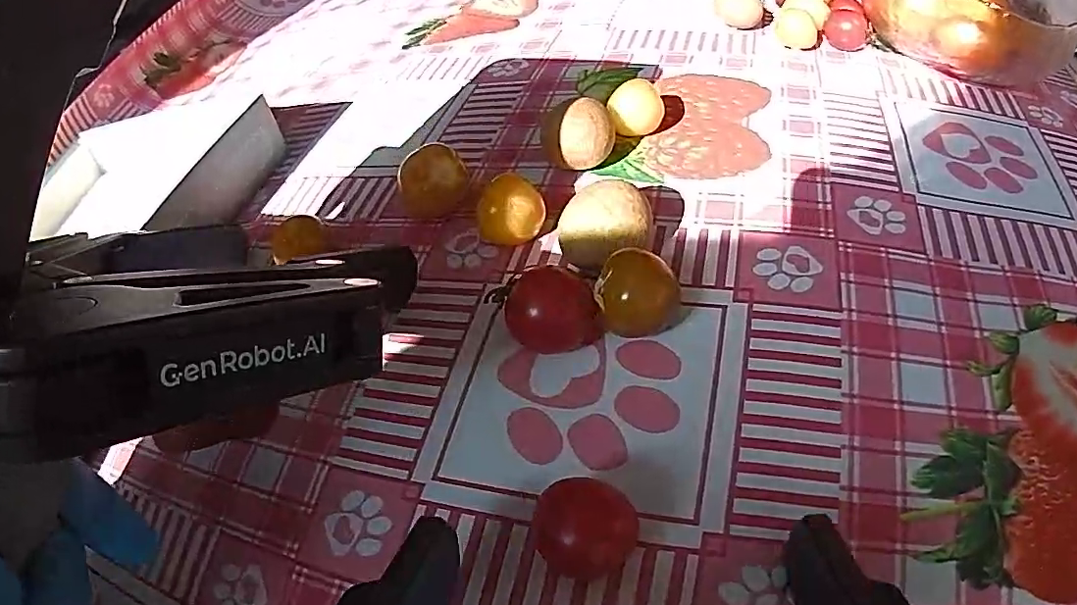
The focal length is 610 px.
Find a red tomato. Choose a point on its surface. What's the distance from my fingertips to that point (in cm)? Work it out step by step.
Where the fingertips would meet: pixel (624, 540), depth ≈ 12.9 cm
Red tomato: pixel (585, 526), depth ≈ 11.4 cm
Forward = object depth - fingertip depth = 11.4 - 12.9 = -1.5 cm
Right of the fingertips ≈ -0.8 cm
Down from the fingertips ≈ -0.7 cm
Total distance = sqrt(forward^2 + right^2 + down^2) = sqrt((-1.5)^2 + (-0.8)^2 + (-0.7)^2) = 1.8 cm
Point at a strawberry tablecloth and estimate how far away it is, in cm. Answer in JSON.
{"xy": [980, 254], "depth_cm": 16.3}
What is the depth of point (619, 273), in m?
0.145
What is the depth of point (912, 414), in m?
0.136
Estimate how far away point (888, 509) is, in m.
0.124
